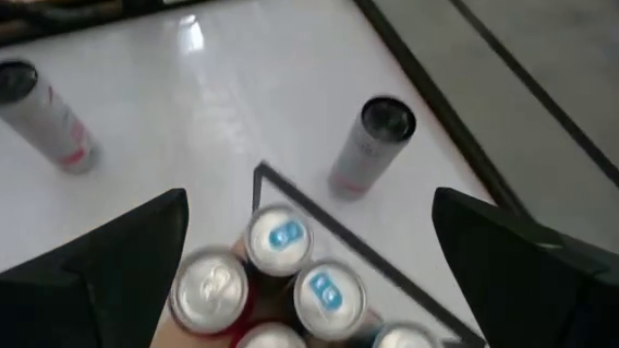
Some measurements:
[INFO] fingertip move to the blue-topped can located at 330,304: Right 3 cm, down 13 cm and forward 9 cm.
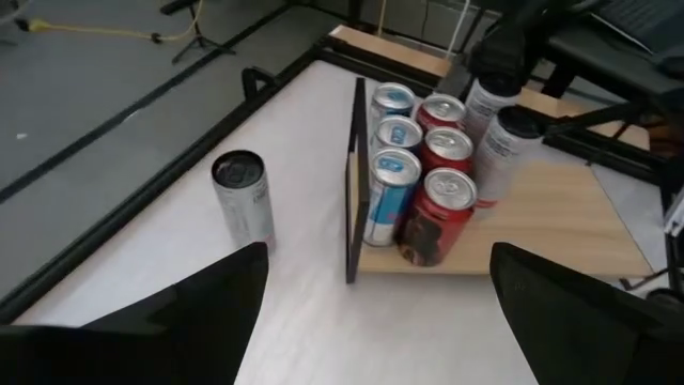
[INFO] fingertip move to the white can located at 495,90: Right 17 cm, up 3 cm and forward 33 cm.
